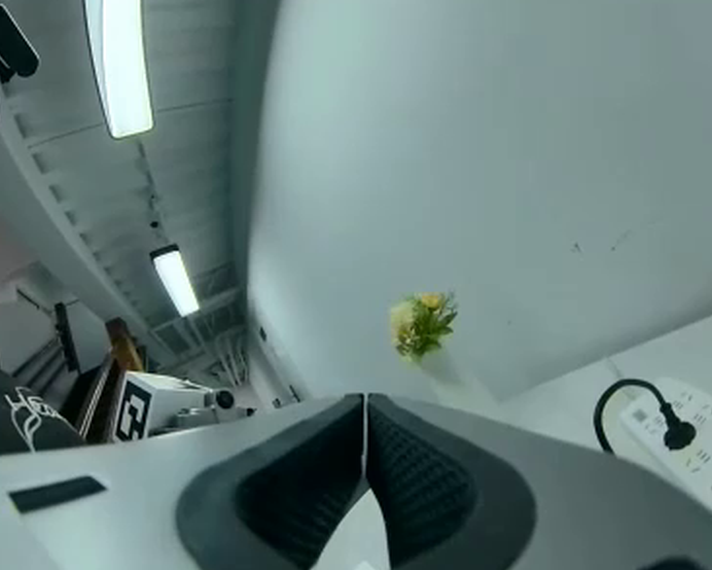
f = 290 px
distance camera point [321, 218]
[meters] 1.193 m
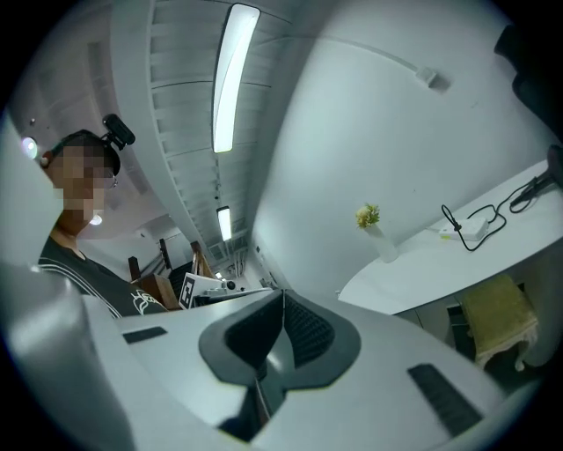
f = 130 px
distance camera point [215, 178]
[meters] 1.822 m
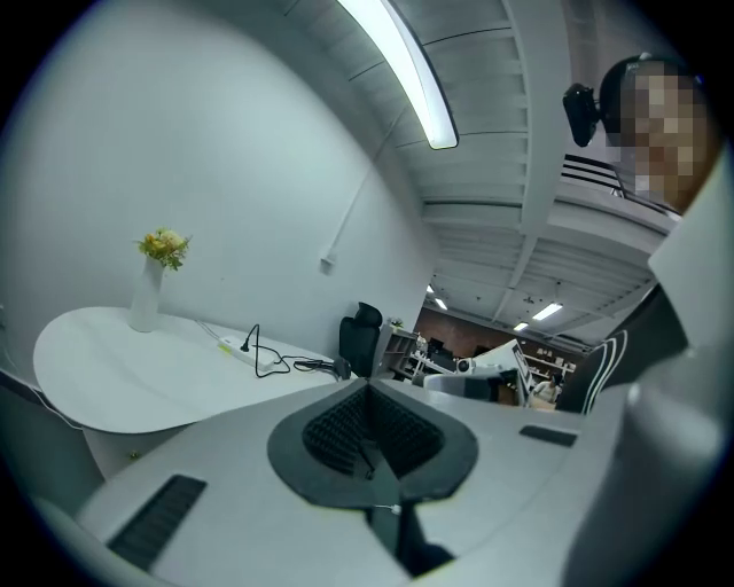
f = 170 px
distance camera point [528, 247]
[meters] 1.621 m
